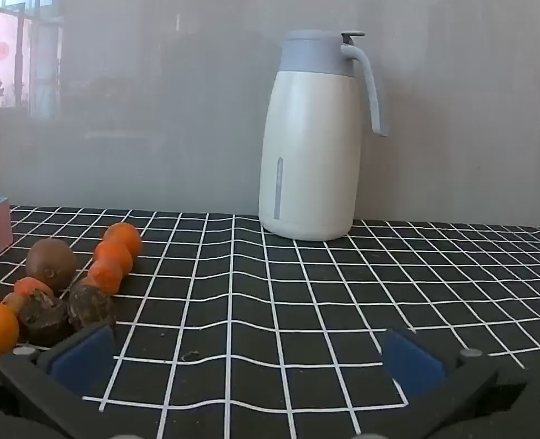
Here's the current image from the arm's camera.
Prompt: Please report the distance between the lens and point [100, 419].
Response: around 0.058 m

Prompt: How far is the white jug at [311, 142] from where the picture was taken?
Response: around 0.496 m

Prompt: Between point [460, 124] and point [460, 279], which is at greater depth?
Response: point [460, 124]

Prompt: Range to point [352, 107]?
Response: around 0.499 m

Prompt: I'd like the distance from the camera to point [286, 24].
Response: around 0.578 m

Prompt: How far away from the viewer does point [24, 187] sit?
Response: around 0.619 m

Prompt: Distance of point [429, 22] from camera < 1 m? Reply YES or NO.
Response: YES

